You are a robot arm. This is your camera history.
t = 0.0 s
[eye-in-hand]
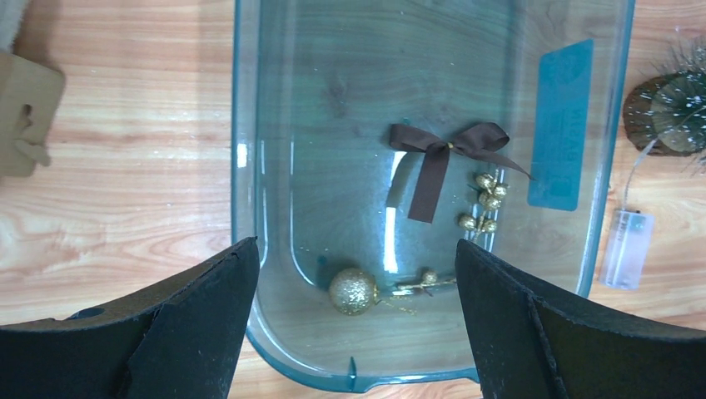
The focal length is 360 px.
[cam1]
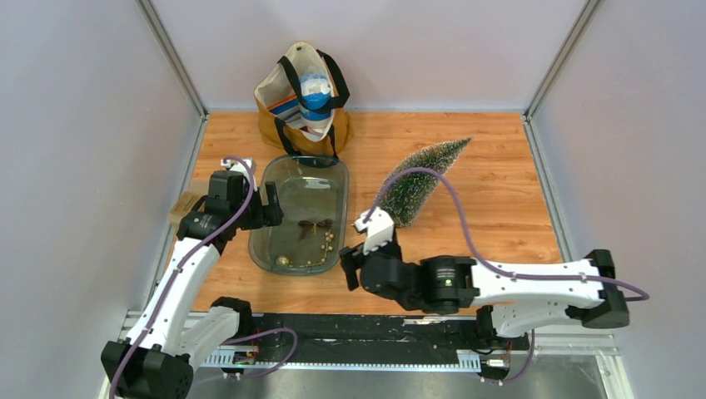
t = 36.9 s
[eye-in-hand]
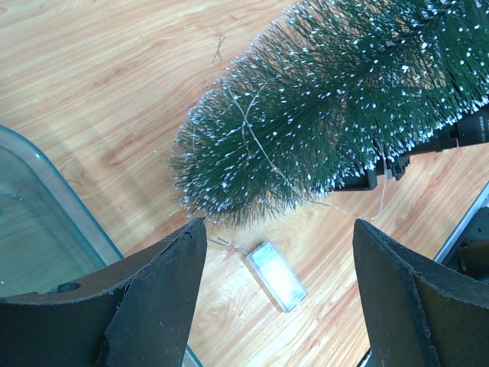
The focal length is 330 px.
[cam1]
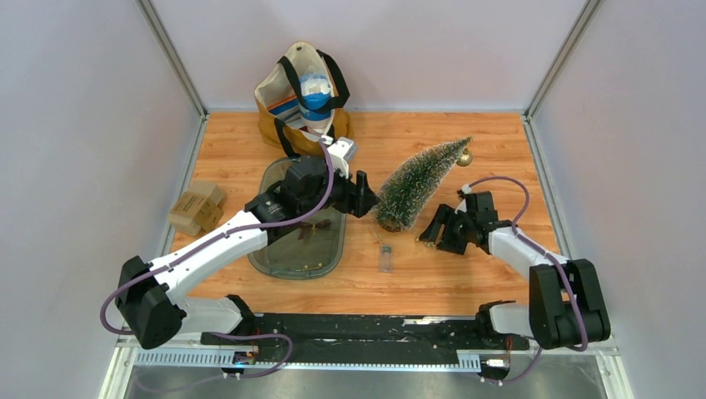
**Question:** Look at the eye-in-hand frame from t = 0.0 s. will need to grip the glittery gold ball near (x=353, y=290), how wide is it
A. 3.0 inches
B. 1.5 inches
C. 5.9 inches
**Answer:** B

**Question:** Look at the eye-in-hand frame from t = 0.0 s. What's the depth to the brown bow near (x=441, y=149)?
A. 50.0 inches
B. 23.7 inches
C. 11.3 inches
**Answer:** C

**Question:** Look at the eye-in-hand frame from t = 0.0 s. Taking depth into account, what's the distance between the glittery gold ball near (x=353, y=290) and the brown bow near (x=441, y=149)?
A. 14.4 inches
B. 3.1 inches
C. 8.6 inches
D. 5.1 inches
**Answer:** D

